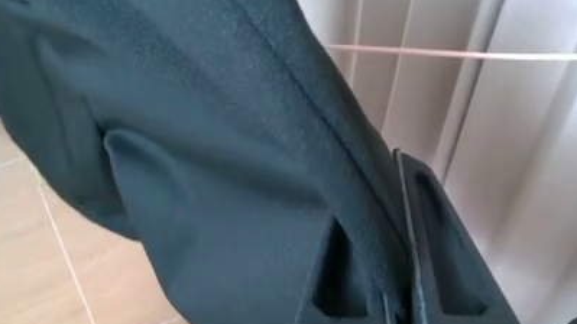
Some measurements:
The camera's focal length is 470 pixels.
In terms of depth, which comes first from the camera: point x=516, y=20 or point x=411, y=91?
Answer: point x=516, y=20
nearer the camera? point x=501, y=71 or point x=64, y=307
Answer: point x=501, y=71
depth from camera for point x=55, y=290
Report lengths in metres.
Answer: 1.27
